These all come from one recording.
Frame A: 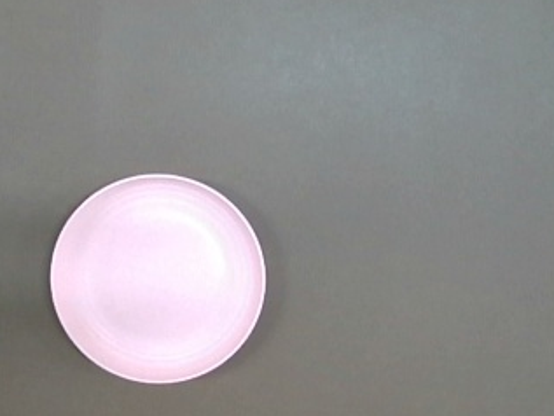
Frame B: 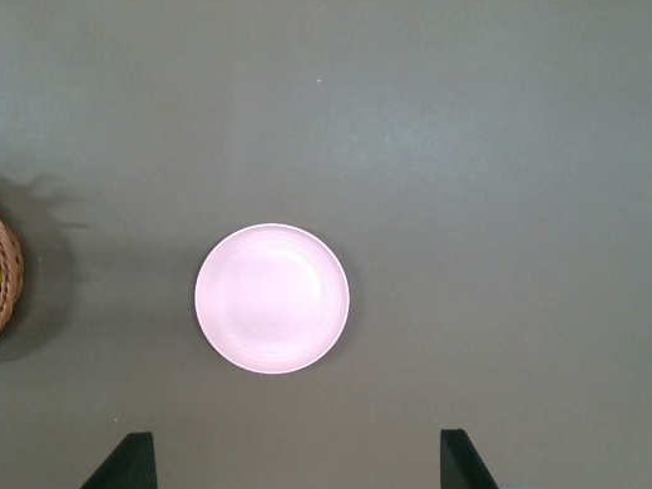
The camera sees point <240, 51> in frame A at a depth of 63 cm.
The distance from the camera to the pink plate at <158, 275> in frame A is 63 cm.
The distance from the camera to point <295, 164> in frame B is 63 cm.
